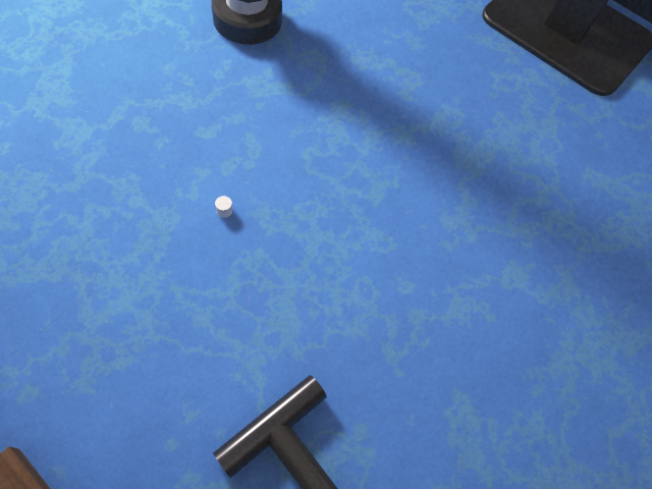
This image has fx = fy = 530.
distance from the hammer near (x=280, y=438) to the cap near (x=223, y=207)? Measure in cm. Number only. 24.8
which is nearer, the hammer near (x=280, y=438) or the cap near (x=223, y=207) hammer
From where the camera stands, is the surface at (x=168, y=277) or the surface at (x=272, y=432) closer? surface at (x=272, y=432)
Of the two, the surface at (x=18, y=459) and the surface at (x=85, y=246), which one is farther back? surface at (x=85, y=246)
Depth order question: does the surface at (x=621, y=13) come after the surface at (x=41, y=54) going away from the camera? Yes.
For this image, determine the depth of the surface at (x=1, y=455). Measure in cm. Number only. 44.6
